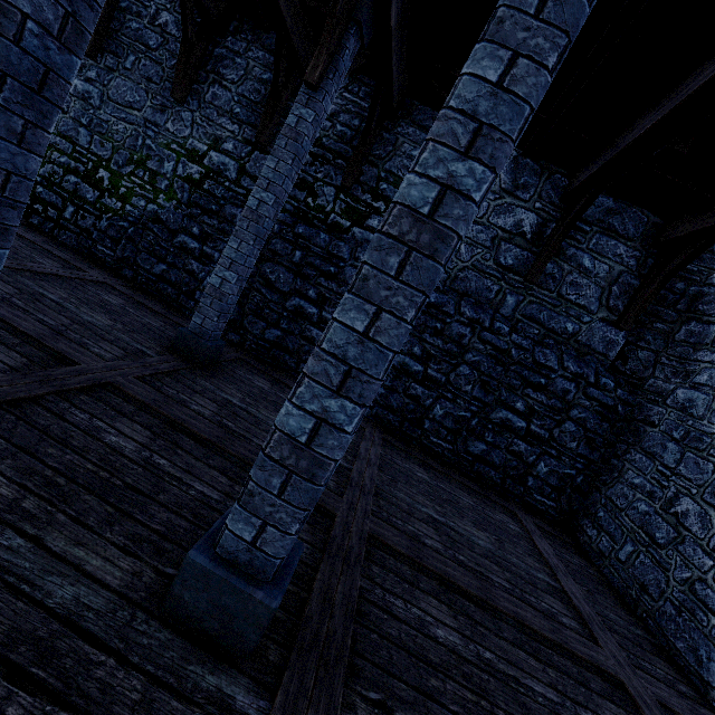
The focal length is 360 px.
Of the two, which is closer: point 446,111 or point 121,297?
point 446,111

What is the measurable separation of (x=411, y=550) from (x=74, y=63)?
4449 mm

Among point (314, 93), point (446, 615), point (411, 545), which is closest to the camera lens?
point (446, 615)

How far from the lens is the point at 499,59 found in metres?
1.54

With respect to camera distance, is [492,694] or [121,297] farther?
[121,297]

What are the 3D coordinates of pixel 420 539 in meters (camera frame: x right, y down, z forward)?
(0.68, 1.96, 3.86)

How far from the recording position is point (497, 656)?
2.79 m

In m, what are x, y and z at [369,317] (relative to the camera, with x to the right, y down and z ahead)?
(0.06, -0.19, 1.69)

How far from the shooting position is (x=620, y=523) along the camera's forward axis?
231 inches

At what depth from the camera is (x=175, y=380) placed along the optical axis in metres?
4.50

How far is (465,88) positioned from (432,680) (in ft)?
11.0

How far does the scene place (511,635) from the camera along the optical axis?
3117 mm

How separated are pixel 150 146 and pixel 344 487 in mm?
8369

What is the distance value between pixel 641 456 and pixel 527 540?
8.75 ft

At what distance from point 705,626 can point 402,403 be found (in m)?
4.77

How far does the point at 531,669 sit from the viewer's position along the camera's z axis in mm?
2842

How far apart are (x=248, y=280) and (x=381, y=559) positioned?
236 inches

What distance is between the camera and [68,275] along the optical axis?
6070 millimetres

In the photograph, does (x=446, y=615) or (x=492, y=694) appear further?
(x=446, y=615)

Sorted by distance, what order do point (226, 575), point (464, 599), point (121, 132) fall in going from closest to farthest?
point (226, 575) → point (464, 599) → point (121, 132)

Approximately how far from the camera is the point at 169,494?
8.71ft

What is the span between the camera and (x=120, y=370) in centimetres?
394

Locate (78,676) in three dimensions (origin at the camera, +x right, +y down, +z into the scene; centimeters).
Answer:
(-115, 132, 148)
